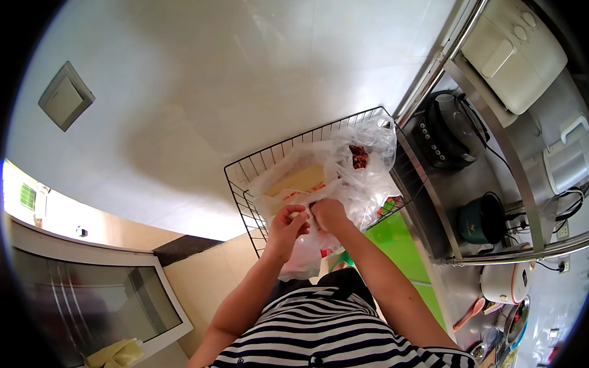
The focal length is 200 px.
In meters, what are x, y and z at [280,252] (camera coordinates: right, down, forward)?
(-0.028, 0.132, 0.364)

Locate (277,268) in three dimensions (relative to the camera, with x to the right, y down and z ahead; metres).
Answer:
(-0.036, 0.167, 0.369)

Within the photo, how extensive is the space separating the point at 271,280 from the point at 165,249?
125.1 cm

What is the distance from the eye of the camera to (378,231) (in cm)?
120.7

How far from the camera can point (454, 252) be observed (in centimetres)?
49.7

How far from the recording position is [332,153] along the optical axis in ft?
1.656

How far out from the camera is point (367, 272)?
35.9 centimetres

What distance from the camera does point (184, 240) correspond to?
1.270 meters

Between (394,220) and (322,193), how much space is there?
0.851 metres

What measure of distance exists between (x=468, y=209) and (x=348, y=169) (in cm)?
44.3

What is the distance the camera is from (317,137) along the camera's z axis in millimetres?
522

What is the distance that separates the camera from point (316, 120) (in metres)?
0.477

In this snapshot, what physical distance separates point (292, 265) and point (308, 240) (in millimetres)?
79

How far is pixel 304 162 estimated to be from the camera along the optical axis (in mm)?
560

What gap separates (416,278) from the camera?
1553mm

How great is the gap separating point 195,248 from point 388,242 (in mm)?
1422

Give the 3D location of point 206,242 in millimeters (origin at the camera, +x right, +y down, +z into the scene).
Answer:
(-621, 407, 1255)

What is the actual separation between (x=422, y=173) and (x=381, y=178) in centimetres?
17.6
